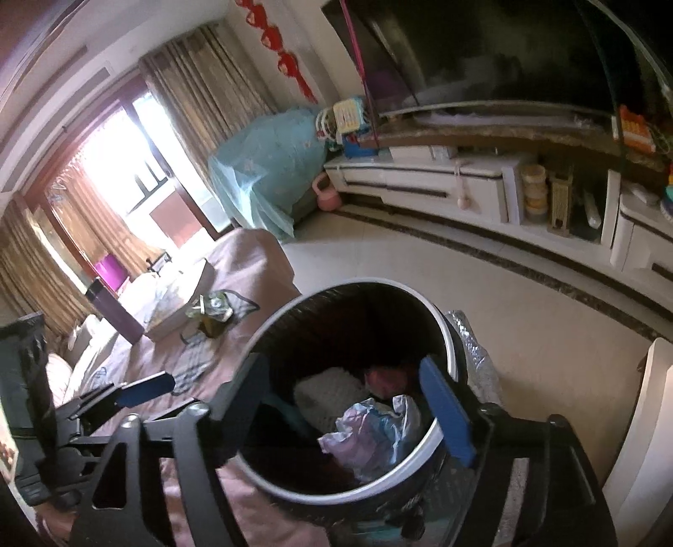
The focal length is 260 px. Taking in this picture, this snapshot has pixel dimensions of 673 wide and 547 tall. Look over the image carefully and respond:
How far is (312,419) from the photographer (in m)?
0.230

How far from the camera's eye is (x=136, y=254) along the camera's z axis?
9.400ft

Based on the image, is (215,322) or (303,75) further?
(303,75)

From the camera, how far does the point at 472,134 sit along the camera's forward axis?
639 mm

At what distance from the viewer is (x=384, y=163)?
109.1 cm

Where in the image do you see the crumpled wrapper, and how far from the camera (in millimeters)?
(374,434), 164 millimeters

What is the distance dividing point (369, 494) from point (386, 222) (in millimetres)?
1309

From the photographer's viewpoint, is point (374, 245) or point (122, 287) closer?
point (374, 245)

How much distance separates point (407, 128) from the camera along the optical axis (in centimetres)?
92.7

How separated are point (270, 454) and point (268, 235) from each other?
623 mm

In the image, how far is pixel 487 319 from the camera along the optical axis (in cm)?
69.2

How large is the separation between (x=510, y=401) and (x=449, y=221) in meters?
0.802

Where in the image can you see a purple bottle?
(114, 312)

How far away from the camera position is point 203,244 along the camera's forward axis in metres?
2.738

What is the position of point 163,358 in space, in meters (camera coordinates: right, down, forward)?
(-0.324, 0.126, 0.378)

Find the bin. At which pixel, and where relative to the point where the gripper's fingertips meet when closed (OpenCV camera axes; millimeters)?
[446, 337], offset (71, -4, 36)

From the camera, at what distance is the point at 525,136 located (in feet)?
1.634

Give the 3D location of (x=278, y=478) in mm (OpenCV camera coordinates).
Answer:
(-48, 143, 153)

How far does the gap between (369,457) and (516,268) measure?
860 mm

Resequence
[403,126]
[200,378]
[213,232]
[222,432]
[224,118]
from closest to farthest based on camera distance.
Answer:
[222,432] → [200,378] → [403,126] → [224,118] → [213,232]
